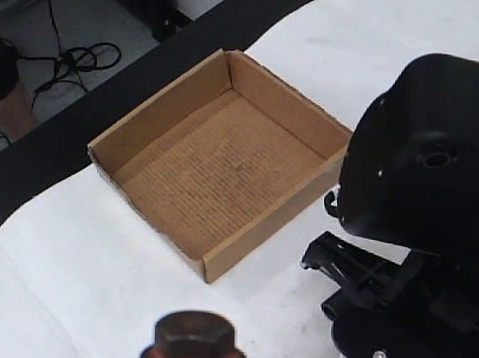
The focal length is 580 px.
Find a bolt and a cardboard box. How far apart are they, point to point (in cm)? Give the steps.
Bolt: pixel (191, 349), depth ≈ 10.4 cm
Cardboard box: pixel (219, 164), depth ≈ 50.0 cm
Difference across the image ≈ 10.2 cm
Depth difference = 50.0 - 10.4 = 39.6 cm
Total distance = sqrt(difference across the image^2 + depth difference^2) = sqrt(10.2^2 + 39.6^2) = 40.9 cm
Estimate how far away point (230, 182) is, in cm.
48.9
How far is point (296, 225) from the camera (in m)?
0.461
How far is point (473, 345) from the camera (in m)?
0.259
